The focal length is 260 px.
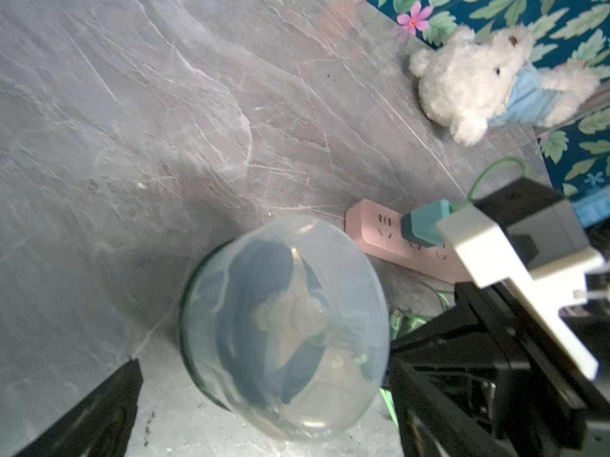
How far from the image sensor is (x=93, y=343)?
0.449ft

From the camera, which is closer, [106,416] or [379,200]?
[106,416]

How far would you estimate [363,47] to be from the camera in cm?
40.2

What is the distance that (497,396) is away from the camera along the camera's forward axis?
16.4cm

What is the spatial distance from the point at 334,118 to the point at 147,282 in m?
0.264

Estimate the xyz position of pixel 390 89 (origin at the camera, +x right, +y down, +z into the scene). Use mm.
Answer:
(126, -196, 408)

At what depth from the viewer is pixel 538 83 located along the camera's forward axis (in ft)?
1.346

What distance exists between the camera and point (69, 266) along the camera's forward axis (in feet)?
0.458

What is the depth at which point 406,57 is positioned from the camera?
1.530ft

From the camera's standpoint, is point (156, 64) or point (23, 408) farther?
point (156, 64)

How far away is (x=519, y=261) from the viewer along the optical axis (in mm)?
138

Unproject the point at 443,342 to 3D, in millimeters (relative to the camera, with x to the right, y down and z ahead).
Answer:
(86, 68, 176)

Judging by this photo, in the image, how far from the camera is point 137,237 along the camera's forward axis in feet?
0.542

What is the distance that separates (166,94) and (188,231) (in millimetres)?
116

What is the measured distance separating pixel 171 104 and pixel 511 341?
0.283m

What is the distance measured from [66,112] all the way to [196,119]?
0.092m

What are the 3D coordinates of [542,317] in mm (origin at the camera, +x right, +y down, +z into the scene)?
(117, 42, 146)

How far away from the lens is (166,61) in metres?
0.214

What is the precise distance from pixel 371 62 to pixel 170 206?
1.202 ft

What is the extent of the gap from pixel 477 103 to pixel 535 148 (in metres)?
0.421

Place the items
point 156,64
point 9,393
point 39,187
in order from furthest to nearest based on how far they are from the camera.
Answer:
point 156,64 > point 39,187 > point 9,393

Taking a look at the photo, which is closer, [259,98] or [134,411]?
[134,411]

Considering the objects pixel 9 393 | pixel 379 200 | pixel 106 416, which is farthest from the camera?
pixel 379 200
